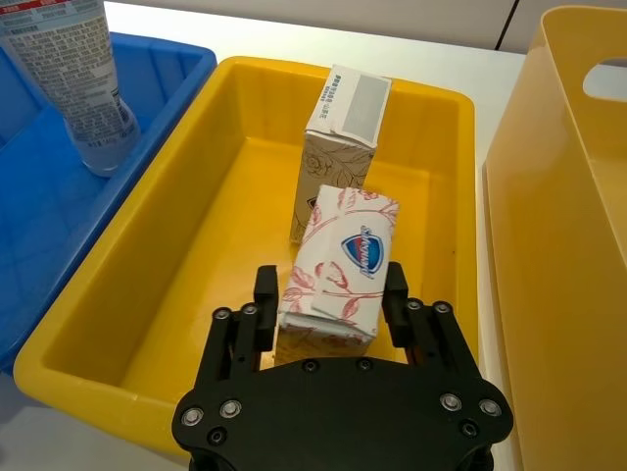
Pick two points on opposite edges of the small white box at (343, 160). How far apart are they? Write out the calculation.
Actual size ≈ 3.4 cm
Endpoints: (303, 150), (369, 167)
Size in the image = √((369 - 303)² + (167 - 150)²) = 68 px
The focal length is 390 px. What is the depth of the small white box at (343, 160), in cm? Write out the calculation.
Distance = focal length · actual size / size in the image = 390 · 3.4 / 68 = 19.5 cm
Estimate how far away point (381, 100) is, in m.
0.20
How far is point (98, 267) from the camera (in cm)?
17.2
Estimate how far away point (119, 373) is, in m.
0.20
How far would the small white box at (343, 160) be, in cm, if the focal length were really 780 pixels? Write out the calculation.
Distance = focal length · actual size / size in the image = 780 · 3.4 / 68 = 39.0 cm
